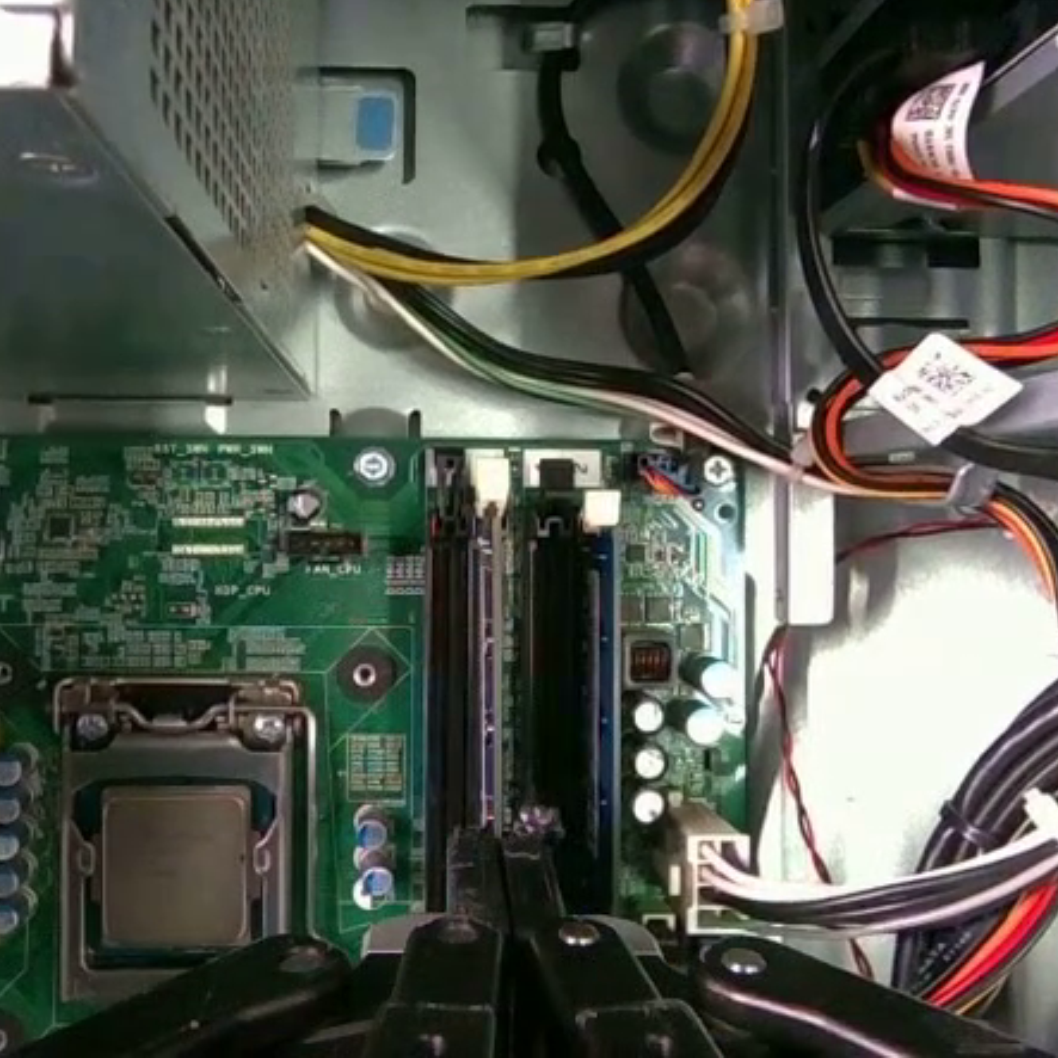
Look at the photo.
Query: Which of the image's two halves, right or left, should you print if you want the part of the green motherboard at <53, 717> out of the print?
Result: right
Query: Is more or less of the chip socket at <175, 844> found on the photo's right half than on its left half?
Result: less
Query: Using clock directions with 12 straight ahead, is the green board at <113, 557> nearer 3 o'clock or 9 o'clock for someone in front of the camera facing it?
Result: 3 o'clock
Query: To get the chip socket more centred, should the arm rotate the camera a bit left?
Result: yes
